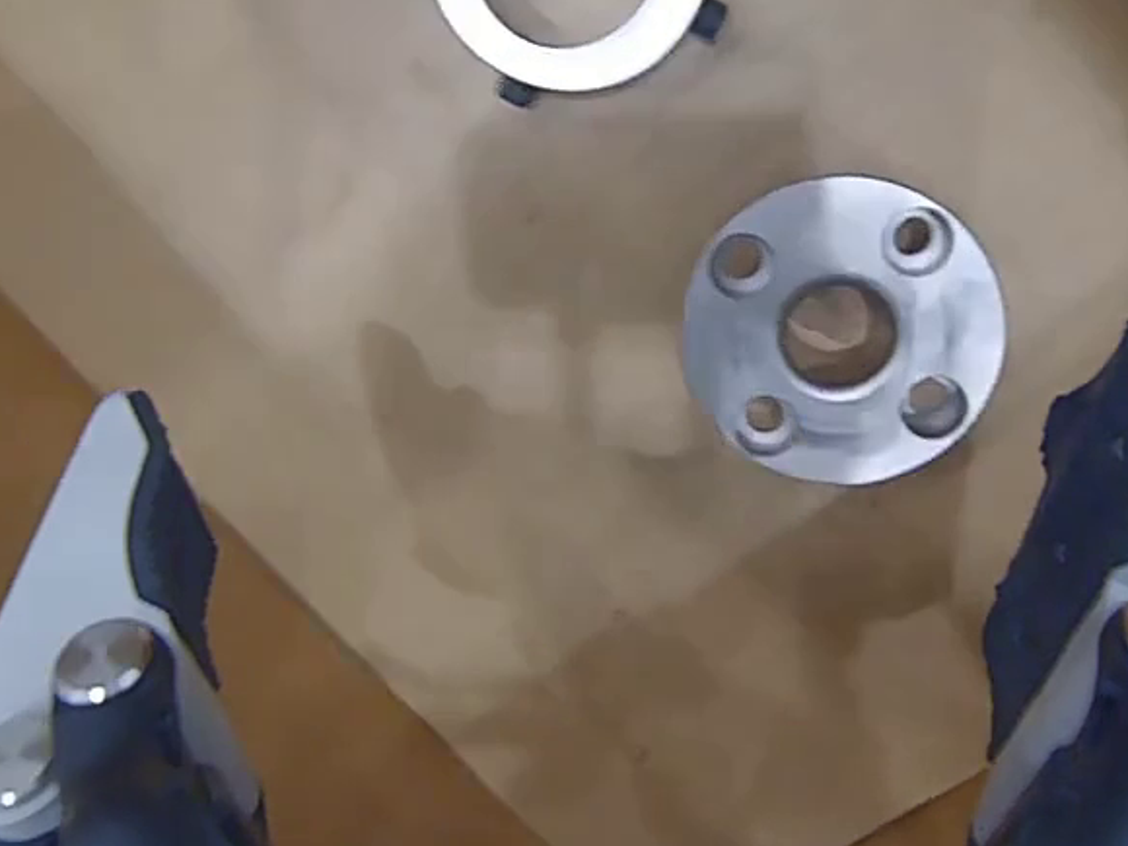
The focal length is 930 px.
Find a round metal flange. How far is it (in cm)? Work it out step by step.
Pixel: (843, 316)
Endpoints: (685, 330), (1004, 330)
Apparent size = 1004 - 685 = 319 px
Real size ≈ 5.6 cm
Distance from the camera = focal length × real size / apparent size = 930 × 5.6 / 319 = 16.3 cm
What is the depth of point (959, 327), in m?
0.16
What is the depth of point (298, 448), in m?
0.21
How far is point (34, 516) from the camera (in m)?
0.18
